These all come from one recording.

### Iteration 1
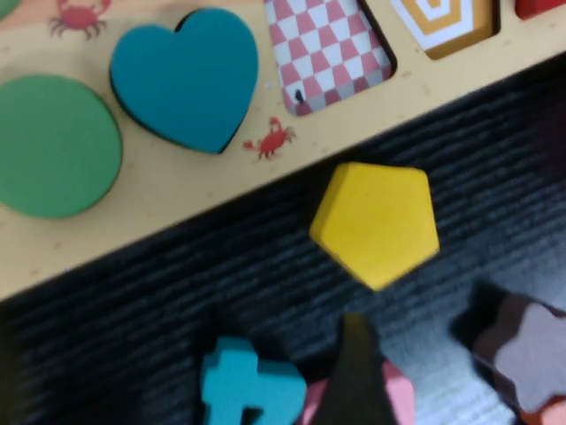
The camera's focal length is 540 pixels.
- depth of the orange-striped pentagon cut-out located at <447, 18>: 15.5 centimetres
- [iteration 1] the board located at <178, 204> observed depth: 14.4 centimetres

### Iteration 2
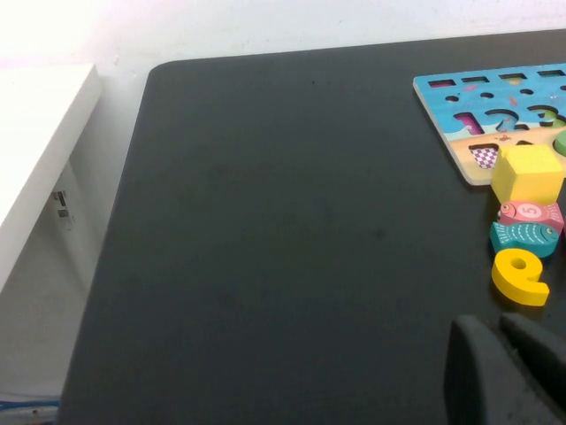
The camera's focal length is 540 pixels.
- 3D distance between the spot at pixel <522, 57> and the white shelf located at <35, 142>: 50.6 centimetres

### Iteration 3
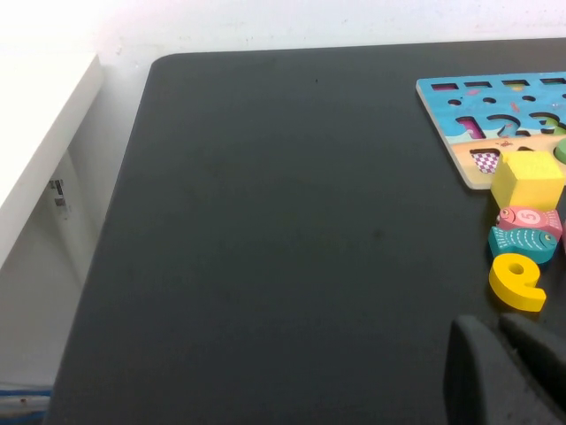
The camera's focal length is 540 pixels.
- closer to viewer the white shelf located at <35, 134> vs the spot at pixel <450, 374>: the spot at pixel <450, 374>
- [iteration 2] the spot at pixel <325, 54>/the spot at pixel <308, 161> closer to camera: the spot at pixel <308, 161>
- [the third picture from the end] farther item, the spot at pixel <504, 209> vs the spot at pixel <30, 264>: the spot at pixel <504, 209>
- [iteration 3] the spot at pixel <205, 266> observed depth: 35.5 centimetres
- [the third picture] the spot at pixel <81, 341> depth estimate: 30.7 centimetres
